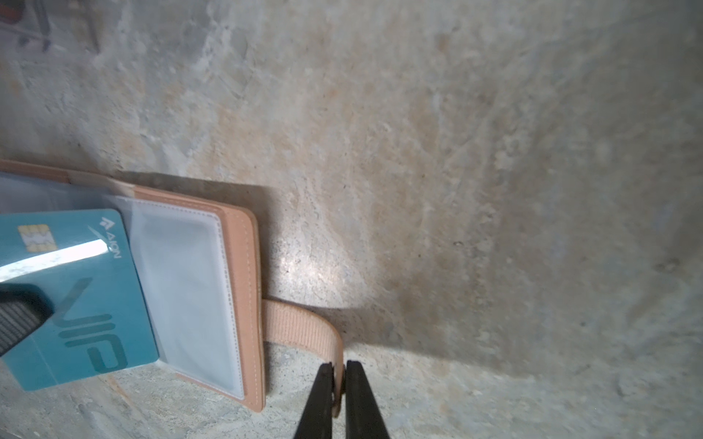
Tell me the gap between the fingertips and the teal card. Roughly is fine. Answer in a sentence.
The separation between the fingertips and the teal card measures 13 cm.
